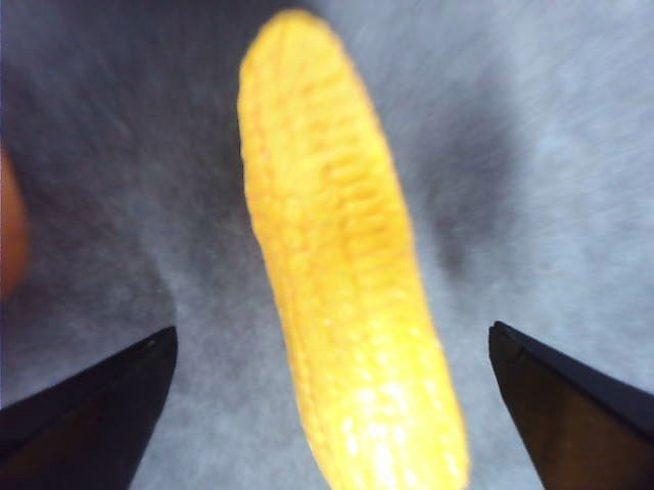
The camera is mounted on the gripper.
end effector proximity winner the squash near (342, 276) vs the potato near (8, 224):
The squash
